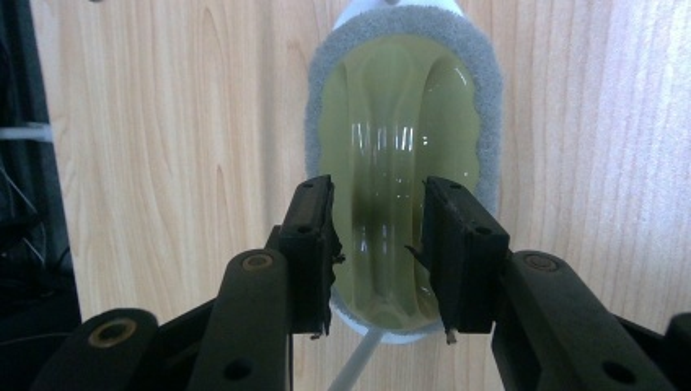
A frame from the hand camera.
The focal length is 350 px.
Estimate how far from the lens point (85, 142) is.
11.2 inches
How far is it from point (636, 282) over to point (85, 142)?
14.6 inches
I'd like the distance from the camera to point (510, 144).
6.4 inches
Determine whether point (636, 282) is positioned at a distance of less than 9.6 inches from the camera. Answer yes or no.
Yes
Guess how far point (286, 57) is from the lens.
7.9 inches
